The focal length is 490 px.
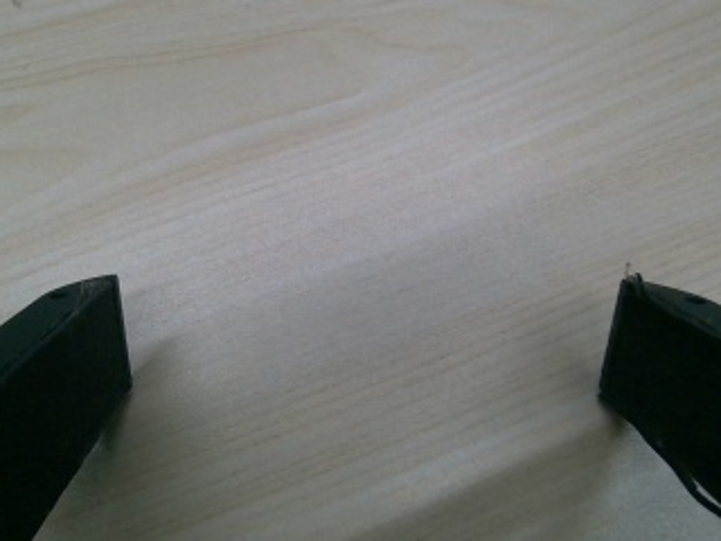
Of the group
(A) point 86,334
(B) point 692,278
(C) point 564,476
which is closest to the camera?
(A) point 86,334

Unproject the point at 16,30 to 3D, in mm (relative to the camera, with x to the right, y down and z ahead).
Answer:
(-102, -72, 137)

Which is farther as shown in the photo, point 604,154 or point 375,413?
point 604,154

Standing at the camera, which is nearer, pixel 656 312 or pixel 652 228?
pixel 656 312

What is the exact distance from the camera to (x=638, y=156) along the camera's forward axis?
0.129 meters

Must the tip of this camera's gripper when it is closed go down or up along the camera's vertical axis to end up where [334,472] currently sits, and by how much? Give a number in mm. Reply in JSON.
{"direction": "down", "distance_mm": 30}

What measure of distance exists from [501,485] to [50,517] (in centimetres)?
7.9

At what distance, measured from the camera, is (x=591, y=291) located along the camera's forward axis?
111 mm

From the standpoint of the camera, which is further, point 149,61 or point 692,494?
point 149,61

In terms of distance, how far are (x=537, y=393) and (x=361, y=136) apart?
7.3cm

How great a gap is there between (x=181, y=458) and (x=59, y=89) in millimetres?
106

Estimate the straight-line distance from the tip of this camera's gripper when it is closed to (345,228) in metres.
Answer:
0.018

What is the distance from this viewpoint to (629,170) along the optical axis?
12.7 centimetres

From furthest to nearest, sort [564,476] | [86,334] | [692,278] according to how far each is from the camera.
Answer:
[692,278], [564,476], [86,334]

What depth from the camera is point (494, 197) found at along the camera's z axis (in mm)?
121

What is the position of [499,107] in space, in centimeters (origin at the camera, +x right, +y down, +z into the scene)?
(3.6, -4.3, 13.3)

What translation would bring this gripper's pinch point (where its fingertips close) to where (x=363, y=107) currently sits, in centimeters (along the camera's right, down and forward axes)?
(0.1, -5.1, 1.7)

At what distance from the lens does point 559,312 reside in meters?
0.109

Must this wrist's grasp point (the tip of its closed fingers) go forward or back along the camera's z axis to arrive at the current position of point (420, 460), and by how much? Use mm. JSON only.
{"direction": "back", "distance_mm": 20}

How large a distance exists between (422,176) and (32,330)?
90 millimetres

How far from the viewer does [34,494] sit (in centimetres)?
6.0

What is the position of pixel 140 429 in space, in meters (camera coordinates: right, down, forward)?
(-0.043, 0.031, 0.093)

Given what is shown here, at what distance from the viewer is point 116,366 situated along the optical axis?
0.079 meters

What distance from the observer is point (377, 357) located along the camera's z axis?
102 mm

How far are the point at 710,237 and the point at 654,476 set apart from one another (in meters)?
0.058

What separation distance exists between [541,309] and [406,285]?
0.096 ft

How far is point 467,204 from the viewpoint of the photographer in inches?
4.71
